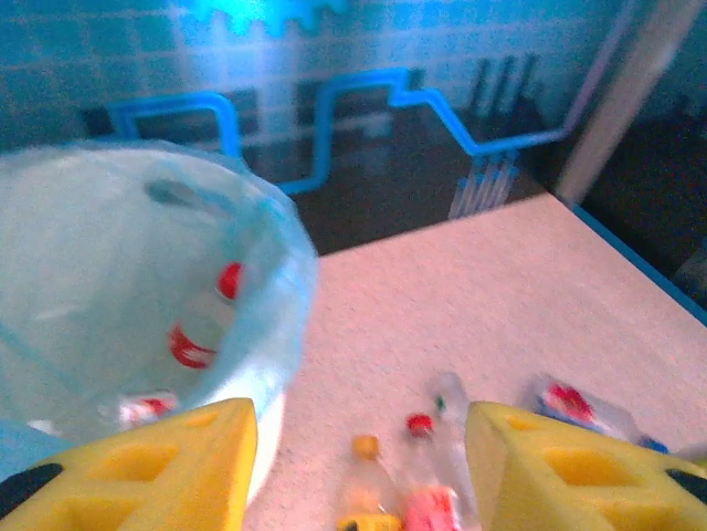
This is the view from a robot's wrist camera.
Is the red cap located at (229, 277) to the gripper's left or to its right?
left
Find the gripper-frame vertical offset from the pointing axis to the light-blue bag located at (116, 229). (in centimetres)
7.4 cm down
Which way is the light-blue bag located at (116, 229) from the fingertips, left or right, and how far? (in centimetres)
22.0 cm to the left
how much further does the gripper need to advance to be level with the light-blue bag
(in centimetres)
28.6 cm
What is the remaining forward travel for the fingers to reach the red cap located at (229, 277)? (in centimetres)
24.7 cm
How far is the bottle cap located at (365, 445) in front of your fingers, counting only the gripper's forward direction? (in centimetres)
25.5 cm
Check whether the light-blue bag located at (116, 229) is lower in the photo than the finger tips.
no
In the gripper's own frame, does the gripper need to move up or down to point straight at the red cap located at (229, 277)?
down
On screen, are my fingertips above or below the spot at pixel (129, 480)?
above
